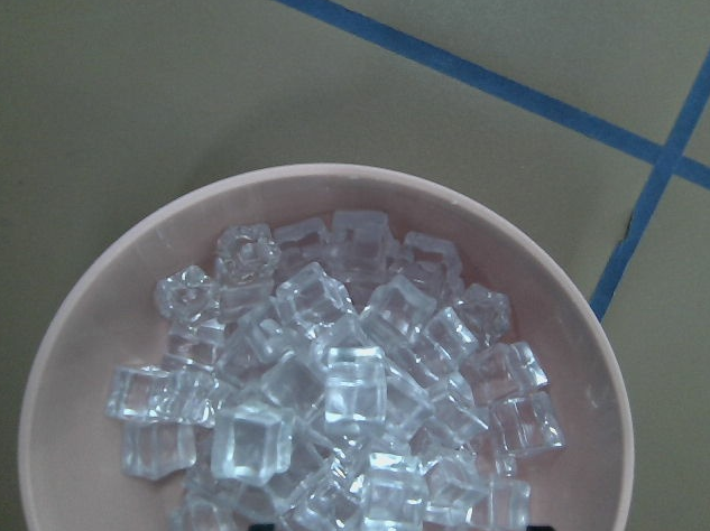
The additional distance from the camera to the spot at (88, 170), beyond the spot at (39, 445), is 8.0 cm.
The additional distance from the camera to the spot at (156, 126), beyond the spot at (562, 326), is 7.0 cm.
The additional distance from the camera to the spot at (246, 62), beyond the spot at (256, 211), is 5.8 cm.
